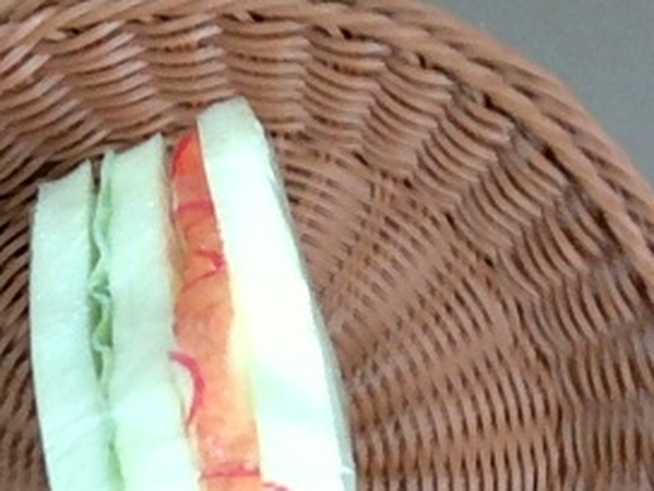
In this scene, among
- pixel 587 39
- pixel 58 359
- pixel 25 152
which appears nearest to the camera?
pixel 58 359

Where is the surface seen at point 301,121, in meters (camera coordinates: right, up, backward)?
(-0.008, 0.036, -0.283)

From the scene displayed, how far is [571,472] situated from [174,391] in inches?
7.10

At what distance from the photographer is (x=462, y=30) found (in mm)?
251

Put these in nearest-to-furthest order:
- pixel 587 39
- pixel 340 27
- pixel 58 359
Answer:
pixel 58 359 → pixel 340 27 → pixel 587 39

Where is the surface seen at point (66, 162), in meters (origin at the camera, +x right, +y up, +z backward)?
(-0.079, 0.025, -0.285)

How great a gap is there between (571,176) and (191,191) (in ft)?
0.40

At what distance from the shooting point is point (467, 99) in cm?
25.5

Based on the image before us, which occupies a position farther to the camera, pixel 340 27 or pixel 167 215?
pixel 340 27

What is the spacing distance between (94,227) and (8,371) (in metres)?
0.13

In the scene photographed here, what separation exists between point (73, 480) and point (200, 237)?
0.156 feet

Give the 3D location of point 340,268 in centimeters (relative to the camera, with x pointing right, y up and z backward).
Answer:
(0.4, -0.7, -28.7)

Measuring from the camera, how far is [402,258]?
0.947 ft

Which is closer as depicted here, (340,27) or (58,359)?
(58,359)

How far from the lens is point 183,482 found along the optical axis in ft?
0.46

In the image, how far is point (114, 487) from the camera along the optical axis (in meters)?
0.14

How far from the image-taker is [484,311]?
29.1 cm

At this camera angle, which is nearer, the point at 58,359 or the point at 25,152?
the point at 58,359

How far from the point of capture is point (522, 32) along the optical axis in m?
0.31

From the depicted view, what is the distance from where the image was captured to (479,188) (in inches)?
10.87

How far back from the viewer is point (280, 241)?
6.46 inches

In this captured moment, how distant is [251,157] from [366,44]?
0.09 meters

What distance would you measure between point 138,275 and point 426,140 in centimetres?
13.0
